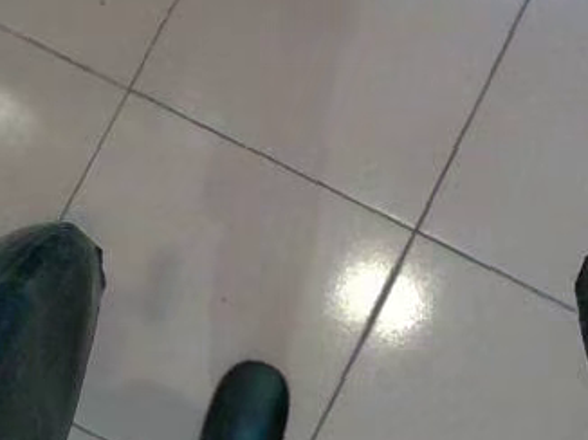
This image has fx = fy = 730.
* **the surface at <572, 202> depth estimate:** 70.4cm.
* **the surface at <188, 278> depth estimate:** 66.4cm.
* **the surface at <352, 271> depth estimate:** 67.9cm.
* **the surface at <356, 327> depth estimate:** 67.2cm.
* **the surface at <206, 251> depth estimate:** 66.9cm.
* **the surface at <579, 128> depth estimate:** 71.4cm.
